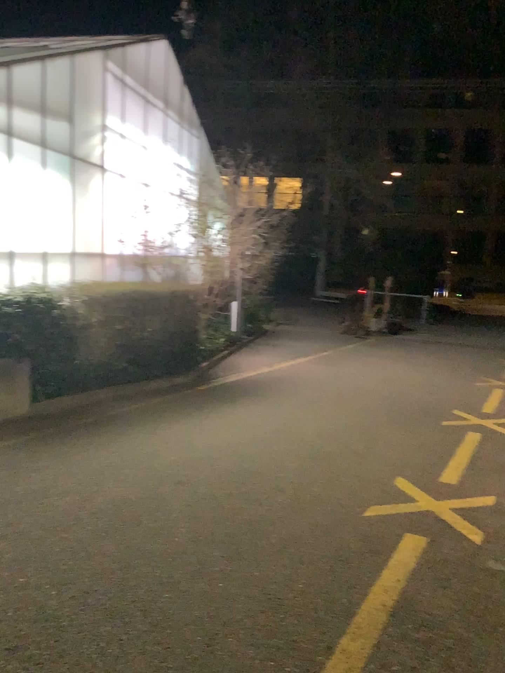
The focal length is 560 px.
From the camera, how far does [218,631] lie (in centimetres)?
269

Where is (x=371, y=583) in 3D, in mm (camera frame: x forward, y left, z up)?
(3145, -673, -1434)

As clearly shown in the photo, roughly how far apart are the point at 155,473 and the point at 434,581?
2.40 metres

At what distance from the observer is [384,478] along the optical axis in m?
4.66

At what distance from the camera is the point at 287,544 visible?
11.7 feet

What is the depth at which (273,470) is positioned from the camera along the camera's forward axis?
15.9ft

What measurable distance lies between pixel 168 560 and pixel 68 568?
57cm

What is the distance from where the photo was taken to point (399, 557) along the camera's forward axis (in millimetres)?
3441

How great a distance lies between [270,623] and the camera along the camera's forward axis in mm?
2770

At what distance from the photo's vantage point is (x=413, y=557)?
3.45 m

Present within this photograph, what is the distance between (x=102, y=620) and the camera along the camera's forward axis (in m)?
2.73

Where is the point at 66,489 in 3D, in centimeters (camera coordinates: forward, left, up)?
(428, 142, -123)

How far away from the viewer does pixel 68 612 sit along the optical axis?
9.12ft

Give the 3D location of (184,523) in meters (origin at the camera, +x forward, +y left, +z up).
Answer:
(3.83, 0.46, -1.33)
